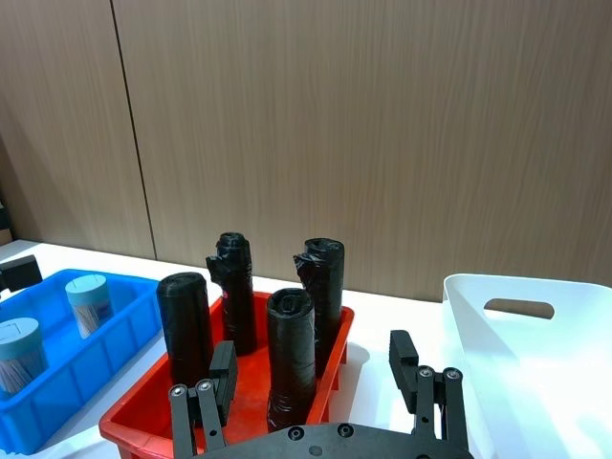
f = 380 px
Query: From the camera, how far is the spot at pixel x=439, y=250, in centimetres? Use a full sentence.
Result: The camera sees the spot at pixel x=439, y=250 at a depth of 58.3 centimetres.
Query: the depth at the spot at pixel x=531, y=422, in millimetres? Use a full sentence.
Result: Measured from the camera, the spot at pixel x=531, y=422 is 393 millimetres away.
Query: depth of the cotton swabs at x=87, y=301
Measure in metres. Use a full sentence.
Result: The distance between the lens and the cotton swabs at x=87, y=301 is 0.494 metres.
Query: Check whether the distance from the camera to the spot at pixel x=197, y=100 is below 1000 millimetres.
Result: Yes
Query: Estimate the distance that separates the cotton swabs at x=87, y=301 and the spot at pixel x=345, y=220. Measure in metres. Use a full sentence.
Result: From the cotton swabs at x=87, y=301 to the spot at pixel x=345, y=220 it is 0.389 metres.
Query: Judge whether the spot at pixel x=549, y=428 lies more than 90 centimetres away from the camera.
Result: No
